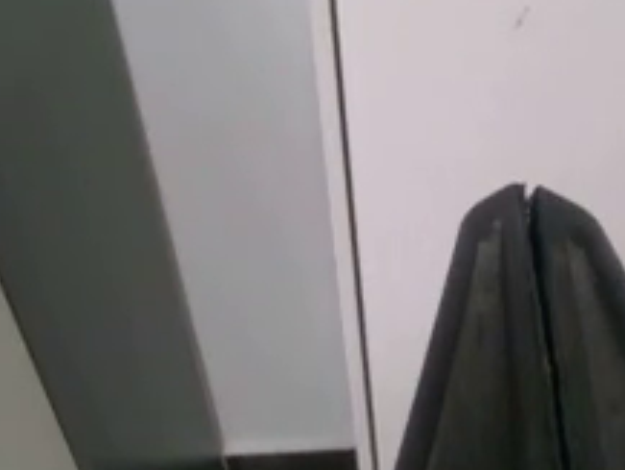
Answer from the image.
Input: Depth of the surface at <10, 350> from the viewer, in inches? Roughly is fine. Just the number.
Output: 22
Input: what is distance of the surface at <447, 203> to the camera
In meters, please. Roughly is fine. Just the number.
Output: 0.49
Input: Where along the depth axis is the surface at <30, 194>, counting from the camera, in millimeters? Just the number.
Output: 561
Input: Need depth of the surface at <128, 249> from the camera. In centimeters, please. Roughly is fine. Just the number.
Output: 74
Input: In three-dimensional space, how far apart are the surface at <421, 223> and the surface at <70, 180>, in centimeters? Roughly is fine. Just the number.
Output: 24
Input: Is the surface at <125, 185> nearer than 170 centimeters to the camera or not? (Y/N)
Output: Y
